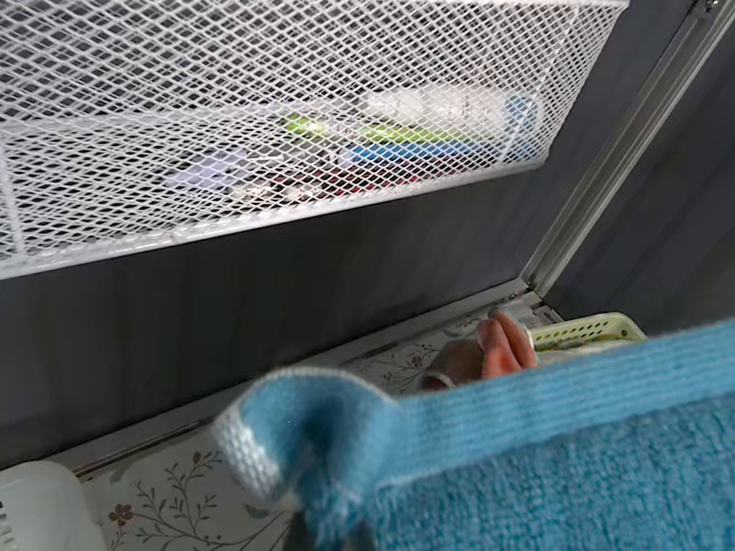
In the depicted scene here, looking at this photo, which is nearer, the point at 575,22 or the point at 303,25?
the point at 303,25

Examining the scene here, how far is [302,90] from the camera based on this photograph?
22.4 cm

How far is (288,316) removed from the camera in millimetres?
558

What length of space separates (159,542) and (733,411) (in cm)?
45.2

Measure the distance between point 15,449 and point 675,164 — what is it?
806mm

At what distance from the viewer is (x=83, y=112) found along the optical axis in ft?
0.581

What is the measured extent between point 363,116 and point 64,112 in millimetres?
143

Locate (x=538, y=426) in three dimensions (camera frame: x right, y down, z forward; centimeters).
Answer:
(4.0, 3.3, 12.7)

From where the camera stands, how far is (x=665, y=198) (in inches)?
27.63

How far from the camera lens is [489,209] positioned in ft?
2.145

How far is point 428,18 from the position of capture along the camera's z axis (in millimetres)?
214

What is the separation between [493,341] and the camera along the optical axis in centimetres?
53.7

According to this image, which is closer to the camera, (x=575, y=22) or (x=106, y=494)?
(x=575, y=22)

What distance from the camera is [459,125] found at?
31.2 centimetres

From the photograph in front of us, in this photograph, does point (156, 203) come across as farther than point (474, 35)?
No

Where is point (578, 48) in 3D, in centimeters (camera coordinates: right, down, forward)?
(12.3, -12.6, 30.2)

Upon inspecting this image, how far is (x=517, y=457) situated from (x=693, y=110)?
0.684m

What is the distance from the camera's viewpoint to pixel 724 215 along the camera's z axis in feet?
2.146

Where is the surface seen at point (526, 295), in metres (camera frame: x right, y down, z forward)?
(0.254, 0.028, 0.849)

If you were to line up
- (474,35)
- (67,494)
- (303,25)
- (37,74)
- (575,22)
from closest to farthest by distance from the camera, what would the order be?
(37,74)
(303,25)
(474,35)
(575,22)
(67,494)

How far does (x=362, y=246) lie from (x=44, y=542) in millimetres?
363

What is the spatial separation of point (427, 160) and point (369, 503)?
230 millimetres

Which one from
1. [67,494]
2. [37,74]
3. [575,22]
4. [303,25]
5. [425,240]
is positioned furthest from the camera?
[425,240]
